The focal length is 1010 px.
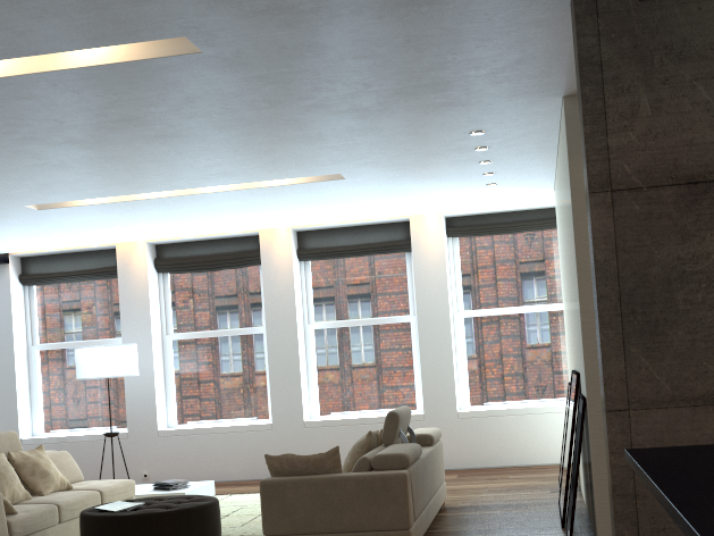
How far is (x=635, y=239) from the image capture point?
461 centimetres

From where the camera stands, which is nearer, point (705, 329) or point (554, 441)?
point (705, 329)

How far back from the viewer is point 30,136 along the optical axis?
687 centimetres

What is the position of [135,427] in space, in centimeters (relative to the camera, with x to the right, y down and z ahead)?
(-273, 197, 1236)

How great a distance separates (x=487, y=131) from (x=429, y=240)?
169 inches

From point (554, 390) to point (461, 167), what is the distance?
12.8 ft

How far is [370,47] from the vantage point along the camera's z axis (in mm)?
5441

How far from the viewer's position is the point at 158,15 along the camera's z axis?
4.76 m

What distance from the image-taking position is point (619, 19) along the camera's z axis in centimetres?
470

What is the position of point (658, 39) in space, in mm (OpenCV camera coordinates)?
(1385, -1046, 4664)

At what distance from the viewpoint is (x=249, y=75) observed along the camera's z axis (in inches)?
229

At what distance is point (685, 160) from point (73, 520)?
5859mm

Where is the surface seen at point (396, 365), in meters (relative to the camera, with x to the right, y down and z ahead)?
(0.48, 1.18, 12.18)

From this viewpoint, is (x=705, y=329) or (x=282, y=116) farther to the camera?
(x=282, y=116)

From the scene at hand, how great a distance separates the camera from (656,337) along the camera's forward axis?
456cm

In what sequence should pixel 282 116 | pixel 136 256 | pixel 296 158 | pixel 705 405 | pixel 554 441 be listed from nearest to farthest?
pixel 705 405 < pixel 282 116 < pixel 296 158 < pixel 554 441 < pixel 136 256

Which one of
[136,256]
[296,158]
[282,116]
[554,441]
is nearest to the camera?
[282,116]

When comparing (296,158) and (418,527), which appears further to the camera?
(296,158)

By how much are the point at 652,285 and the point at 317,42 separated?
212 cm

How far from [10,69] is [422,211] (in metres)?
6.58

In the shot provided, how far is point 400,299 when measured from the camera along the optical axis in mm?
12272

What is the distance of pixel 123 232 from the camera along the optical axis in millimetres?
11527

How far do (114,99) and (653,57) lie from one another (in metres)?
3.16
